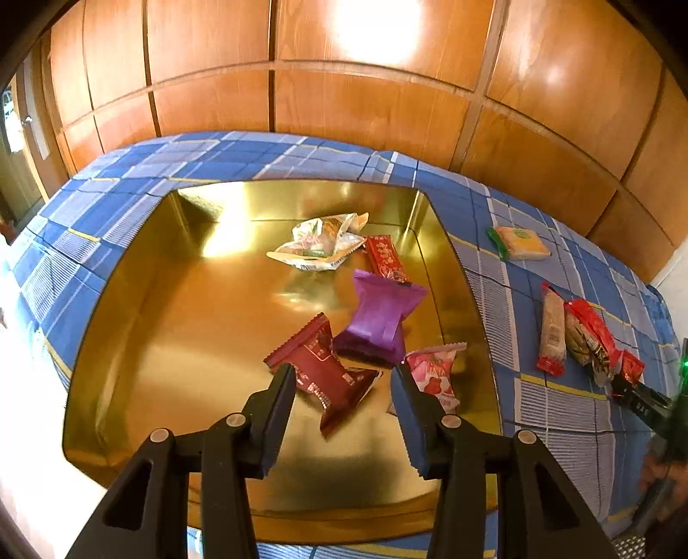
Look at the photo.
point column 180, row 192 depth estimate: 23.1 centimetres
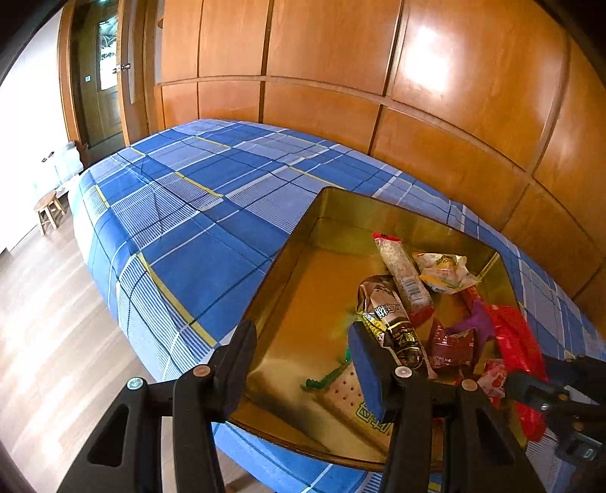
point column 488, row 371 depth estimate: 15.8 centimetres
